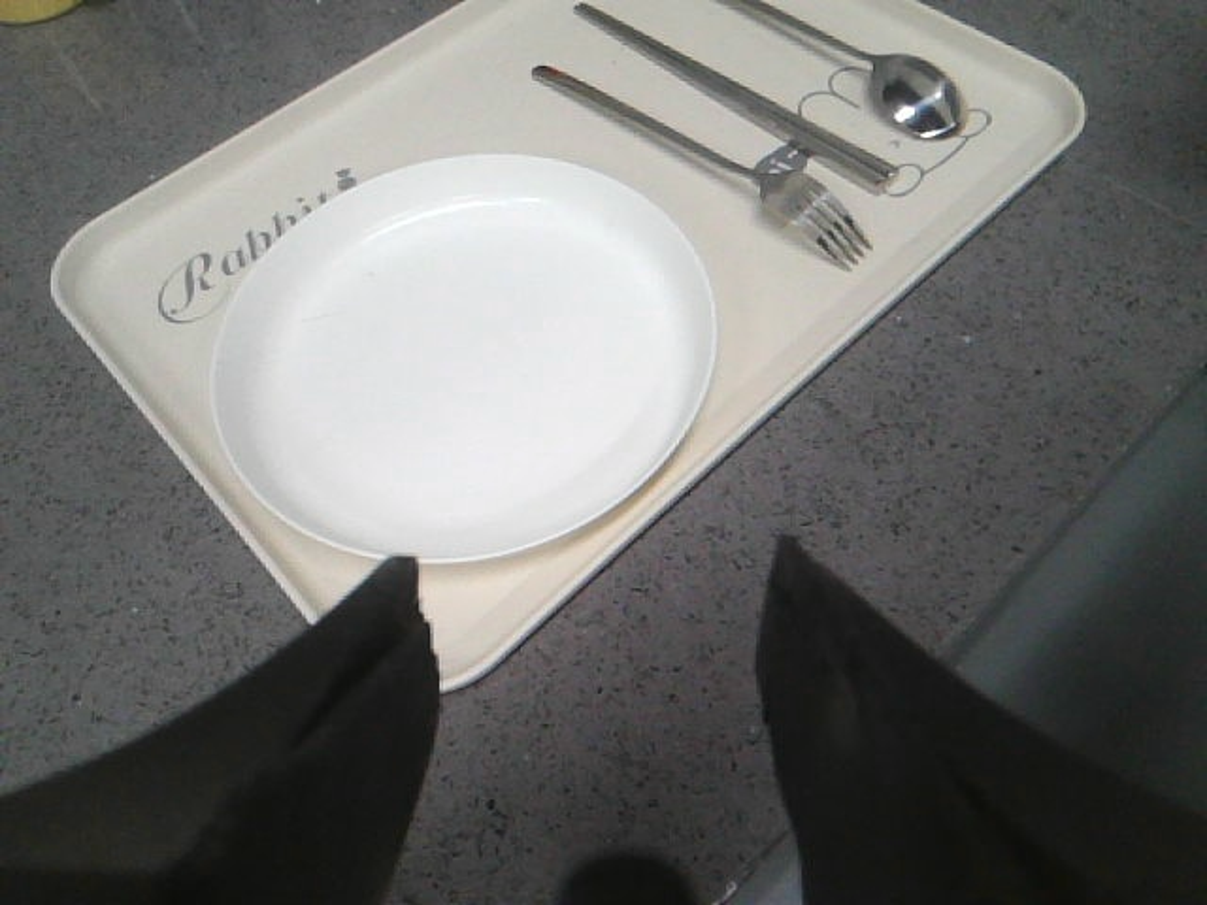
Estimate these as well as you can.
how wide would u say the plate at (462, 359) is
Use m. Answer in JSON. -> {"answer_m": 0.183}
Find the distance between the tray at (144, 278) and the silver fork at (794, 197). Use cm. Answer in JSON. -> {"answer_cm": 27.1}
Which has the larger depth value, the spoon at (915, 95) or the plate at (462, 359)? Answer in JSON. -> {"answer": "spoon"}
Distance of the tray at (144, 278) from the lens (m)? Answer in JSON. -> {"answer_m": 0.390}
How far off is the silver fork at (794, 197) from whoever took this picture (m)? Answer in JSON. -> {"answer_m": 0.370}
